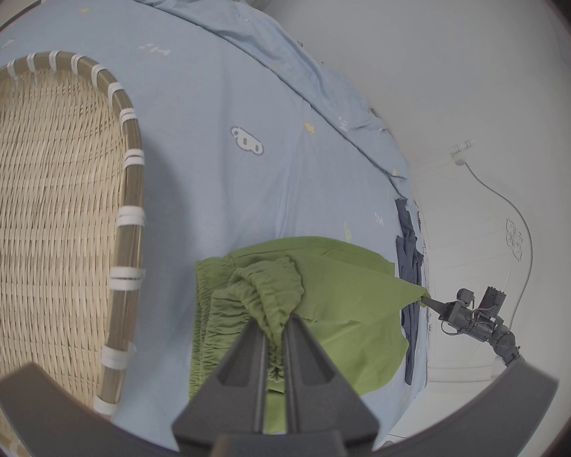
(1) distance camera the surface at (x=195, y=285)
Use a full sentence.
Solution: The surface at (x=195, y=285) lies at roughly 13.6 cm from the camera.
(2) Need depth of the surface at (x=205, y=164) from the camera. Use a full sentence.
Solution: Along the camera's viewing axis, the surface at (x=205, y=164) is 17.1 cm out.
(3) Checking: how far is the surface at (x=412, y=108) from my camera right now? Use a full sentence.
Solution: The distance from the camera to the surface at (x=412, y=108) is 111.8 cm.
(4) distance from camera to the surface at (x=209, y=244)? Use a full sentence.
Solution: In camera coordinates, the surface at (x=209, y=244) has a depth of 15.4 cm.
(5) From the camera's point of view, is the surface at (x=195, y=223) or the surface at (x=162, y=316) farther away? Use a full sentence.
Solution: Of the surface at (x=162, y=316) and the surface at (x=195, y=223), the more remote from the camera is the surface at (x=195, y=223).
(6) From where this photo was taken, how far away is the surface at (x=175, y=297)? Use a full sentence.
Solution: The z-distance from the camera to the surface at (x=175, y=297) is 12.3 cm.
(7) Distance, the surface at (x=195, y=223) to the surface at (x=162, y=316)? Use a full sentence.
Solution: From the surface at (x=195, y=223) to the surface at (x=162, y=316) it is 8.6 cm.
